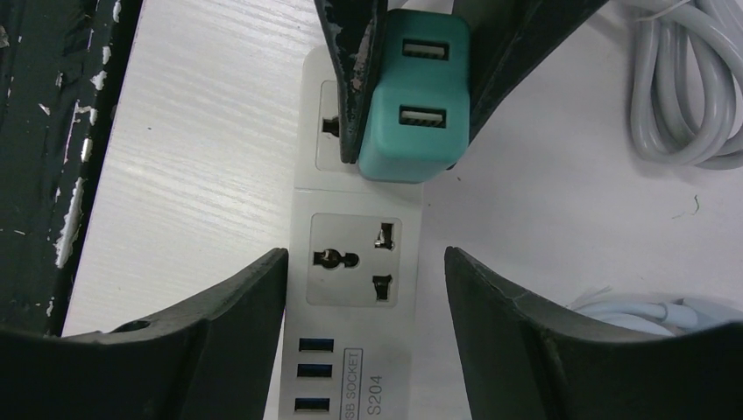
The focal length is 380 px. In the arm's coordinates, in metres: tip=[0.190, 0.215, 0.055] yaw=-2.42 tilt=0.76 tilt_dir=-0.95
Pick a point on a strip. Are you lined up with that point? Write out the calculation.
Strip: at (355, 245)
Spot straight below the gripper: (365, 253)
Offset right in the image ~ -0.005 m
Offset up in the image ~ 0.005 m
Image right, in the arm's axes = (cos(yaw), sin(yaw)) = (cos(-2.42), sin(-2.42)) = (-0.751, -0.661)
Image up, in the arm's axes = (-sin(yaw), cos(yaw)) = (0.661, -0.751)
Move = offset right * image right + offset up * image up = -0.005 * (-0.751, -0.661) + 0.005 * (0.661, -0.751) = (0.007, 0.000) m
Goal = tip + move = (0.190, 0.215) + (0.007, 0.000) = (0.197, 0.215) m
Distance to move = sqrt(0.007**2 + 0.000**2) = 0.007 m
Lined up (within 0.02 m)? 0.007 < 0.02, so yes
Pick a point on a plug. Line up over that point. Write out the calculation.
Plug: at (412, 96)
Spot straight below the gripper: (365, 253)
Offset right in the image ~ 0.007 m
Offset up in the image ~ 0.052 m
Image right, in the arm's axes = (cos(yaw), sin(yaw)) = (cos(-2.42), sin(-2.42)) = (-0.751, -0.661)
Image up, in the arm's axes = (-sin(yaw), cos(yaw)) = (0.661, -0.751)
Move = offset right * image right + offset up * image up = 0.007 * (-0.751, -0.661) + 0.052 * (0.661, -0.751) = (0.029, -0.044) m
Goal = tip + move = (0.190, 0.215) + (0.029, -0.044) = (0.219, 0.171) m
Distance to move = sqrt(0.029**2 + (-0.044)**2) = 0.053 m
Lined up before moving (within 0.02 m)? 0.053 >= 0.02, so no
